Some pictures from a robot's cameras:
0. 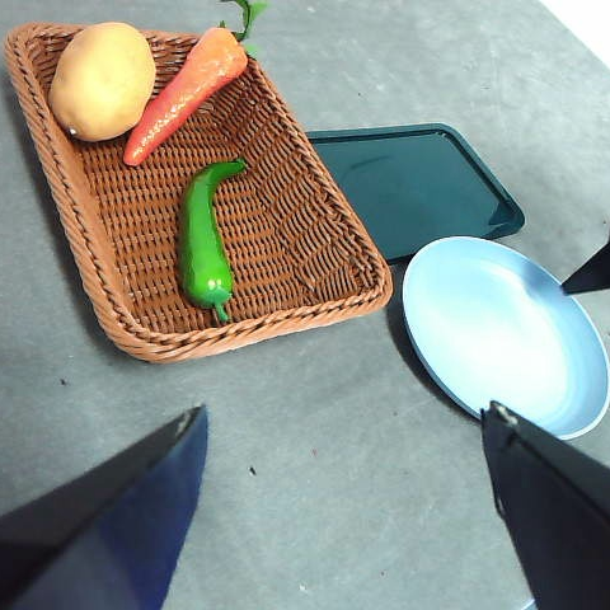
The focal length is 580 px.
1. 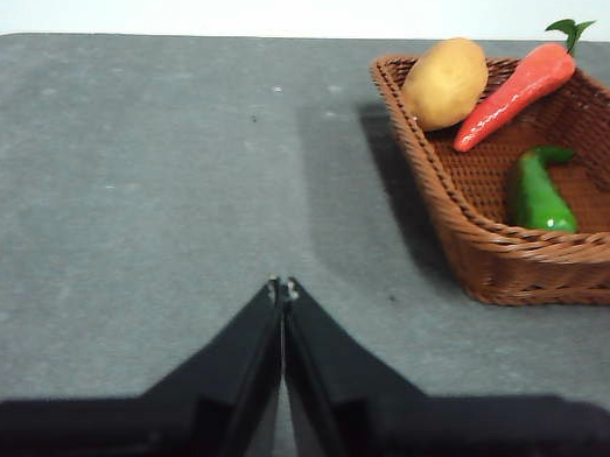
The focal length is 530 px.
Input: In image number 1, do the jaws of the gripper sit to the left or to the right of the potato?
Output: left
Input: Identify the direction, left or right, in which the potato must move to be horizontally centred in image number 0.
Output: right
